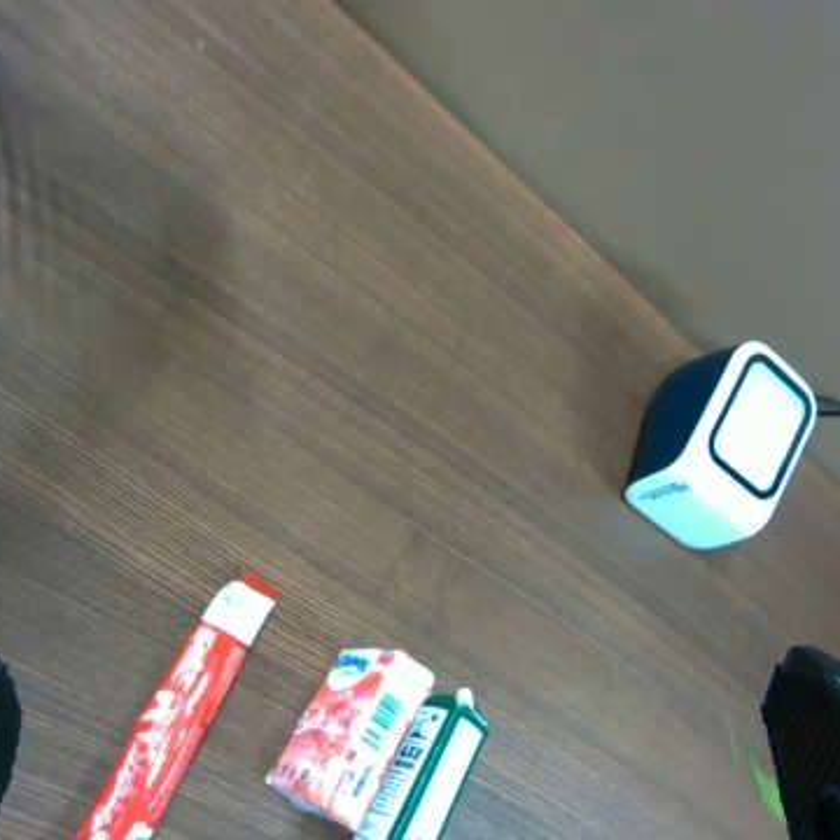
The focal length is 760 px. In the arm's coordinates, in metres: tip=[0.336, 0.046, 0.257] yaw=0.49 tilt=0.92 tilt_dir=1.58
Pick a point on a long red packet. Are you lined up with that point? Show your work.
Long red packet: at (185, 703)
Going straight down, the gripper lands at: (59, 679)
Error right in the picture ≈ 0.052 m
Error up in the picture ≈ -0.009 m
Picture right, in the arm's axes = (cos(yaw), sin(yaw)) = (cos(0.49), sin(0.49)) = (0.882, 0.471)
Picture up, in the arm's axes = (-sin(yaw), cos(yaw)) = (-0.471, 0.882)
Move = error right * picture right + error up * picture up = 0.052 * (0.882, 0.471) + (-0.009) * (-0.471, 0.882) = (0.050, 0.017) m
Goal = tip + move = (0.336, 0.046) + (0.050, 0.017) = (0.386, 0.063) m
Length of the move = sqrt(0.050^2 + 0.017^2) = 0.053 m
Lined up (within 0.02 m)? 0.053 >= 0.02, so no
